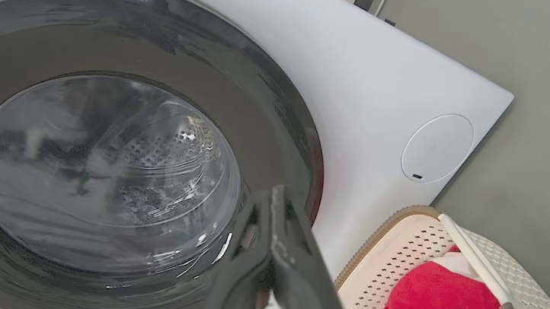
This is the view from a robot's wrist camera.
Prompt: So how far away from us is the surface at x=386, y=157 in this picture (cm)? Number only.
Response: 47.2

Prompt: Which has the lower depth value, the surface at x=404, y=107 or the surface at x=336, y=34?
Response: surface at x=336, y=34

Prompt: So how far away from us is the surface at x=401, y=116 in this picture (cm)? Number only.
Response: 43.9

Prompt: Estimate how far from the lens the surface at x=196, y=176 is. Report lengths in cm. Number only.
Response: 47.1

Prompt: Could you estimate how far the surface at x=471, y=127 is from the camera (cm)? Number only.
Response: 46.4

